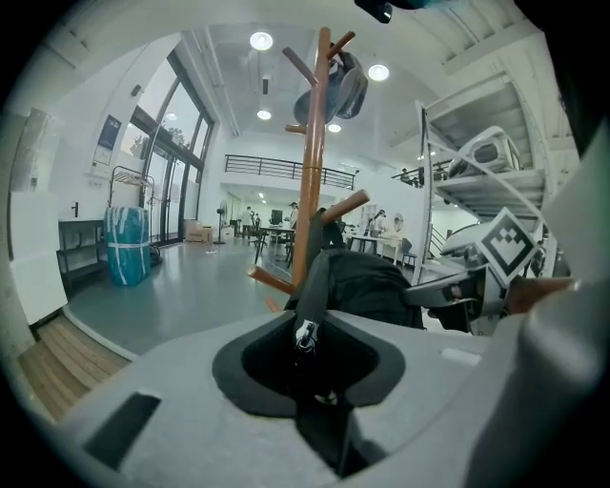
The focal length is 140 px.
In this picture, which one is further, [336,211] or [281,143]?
[281,143]

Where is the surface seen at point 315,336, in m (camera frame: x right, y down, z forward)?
(0.008, 0.070, 0.094)

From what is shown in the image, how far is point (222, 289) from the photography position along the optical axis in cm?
162.5

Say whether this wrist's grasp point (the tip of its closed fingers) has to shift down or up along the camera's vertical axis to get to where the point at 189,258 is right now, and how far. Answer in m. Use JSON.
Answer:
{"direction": "down", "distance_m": 0.287}

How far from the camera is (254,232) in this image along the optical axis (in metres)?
4.915

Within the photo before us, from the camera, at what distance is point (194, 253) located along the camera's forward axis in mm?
2831

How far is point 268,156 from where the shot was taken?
205.23 inches

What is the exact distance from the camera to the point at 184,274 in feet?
5.797

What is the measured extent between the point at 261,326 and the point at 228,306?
157.4 centimetres

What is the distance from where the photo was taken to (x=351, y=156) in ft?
18.569

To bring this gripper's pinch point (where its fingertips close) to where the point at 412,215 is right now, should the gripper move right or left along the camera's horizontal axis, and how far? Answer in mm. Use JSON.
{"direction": "right", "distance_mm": 3094}

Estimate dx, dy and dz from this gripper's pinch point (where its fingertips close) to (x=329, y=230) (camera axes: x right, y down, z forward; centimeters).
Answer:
(2.4, -6.9, 8.1)

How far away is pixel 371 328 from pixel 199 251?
3.954 meters

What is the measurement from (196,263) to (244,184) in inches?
155.13

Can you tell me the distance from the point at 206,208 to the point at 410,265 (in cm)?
659.1

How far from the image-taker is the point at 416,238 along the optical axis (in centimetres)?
343.4

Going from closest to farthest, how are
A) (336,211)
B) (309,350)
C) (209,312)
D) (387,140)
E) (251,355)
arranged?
(251,355)
(309,350)
(336,211)
(209,312)
(387,140)

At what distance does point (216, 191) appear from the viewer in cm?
467.6

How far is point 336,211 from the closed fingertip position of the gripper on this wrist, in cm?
11.8

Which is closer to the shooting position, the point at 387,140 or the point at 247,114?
the point at 247,114

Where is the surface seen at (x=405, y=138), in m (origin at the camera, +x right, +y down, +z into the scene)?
(3.728, -3.850, 4.072)

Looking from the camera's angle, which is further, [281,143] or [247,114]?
[281,143]

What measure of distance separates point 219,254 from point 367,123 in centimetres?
615.6

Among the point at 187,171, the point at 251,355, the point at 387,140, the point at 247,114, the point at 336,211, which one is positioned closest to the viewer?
the point at 251,355

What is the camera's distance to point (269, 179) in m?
5.351

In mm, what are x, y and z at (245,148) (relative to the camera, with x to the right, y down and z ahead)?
(-2412, -3757, 4969)

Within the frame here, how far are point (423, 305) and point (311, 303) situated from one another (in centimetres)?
15.1
